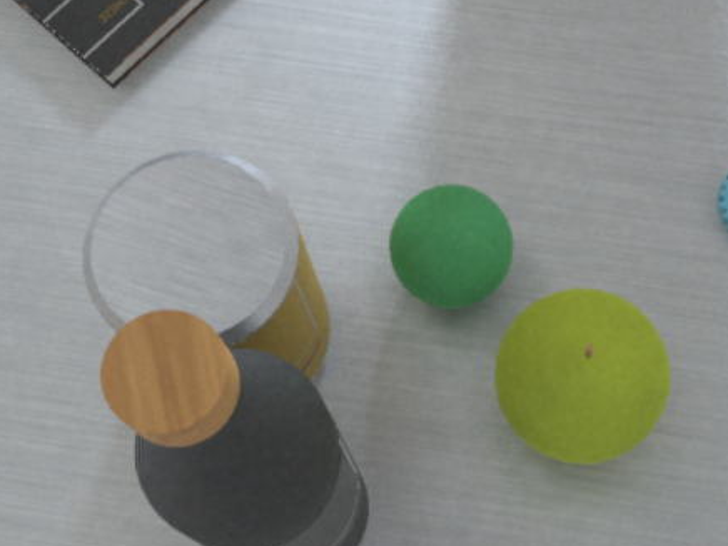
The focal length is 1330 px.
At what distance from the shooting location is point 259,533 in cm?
39.2

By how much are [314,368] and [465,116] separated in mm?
132

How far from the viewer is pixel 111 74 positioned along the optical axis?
1.949 ft

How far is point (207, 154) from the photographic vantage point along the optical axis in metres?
0.468

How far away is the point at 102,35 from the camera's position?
0.595 m

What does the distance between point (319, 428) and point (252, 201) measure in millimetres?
98

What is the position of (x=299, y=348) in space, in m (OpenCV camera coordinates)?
(-0.024, 0.028, 0.503)

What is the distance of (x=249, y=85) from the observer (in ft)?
1.954

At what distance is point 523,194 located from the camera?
569 millimetres

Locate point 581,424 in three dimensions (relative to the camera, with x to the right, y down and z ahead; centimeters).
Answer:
(8.0, 5.6, 48.2)

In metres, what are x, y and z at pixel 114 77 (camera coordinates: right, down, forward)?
(-0.110, -0.086, 0.598)

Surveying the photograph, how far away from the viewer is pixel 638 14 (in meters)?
0.591

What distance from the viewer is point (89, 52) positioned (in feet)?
1.945

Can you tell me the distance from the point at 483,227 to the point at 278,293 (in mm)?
103

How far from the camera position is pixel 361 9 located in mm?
603
